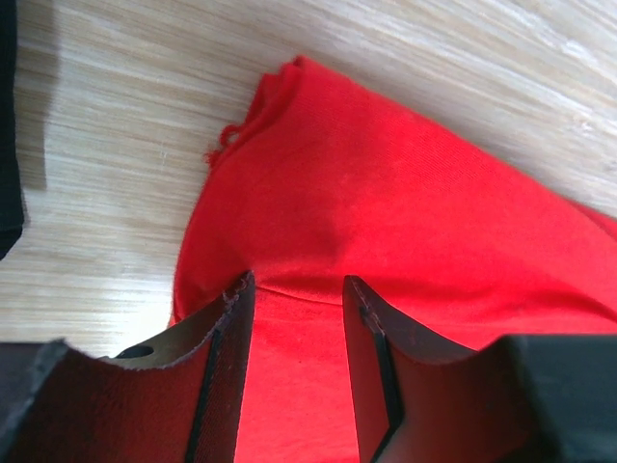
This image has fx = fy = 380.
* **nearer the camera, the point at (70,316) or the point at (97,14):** point at (97,14)
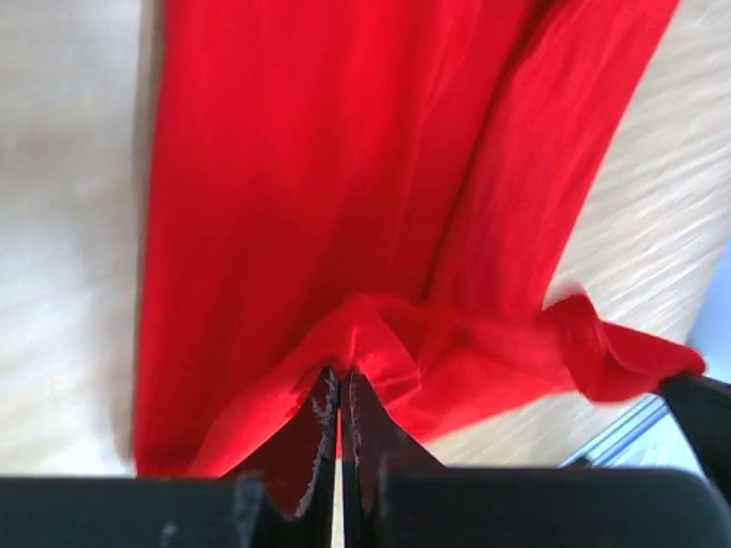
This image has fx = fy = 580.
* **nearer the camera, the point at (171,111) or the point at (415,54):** point at (171,111)
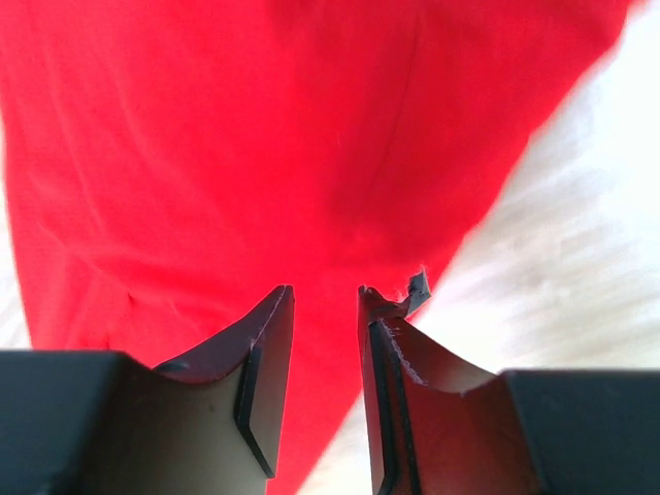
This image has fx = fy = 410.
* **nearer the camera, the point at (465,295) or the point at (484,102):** point at (484,102)
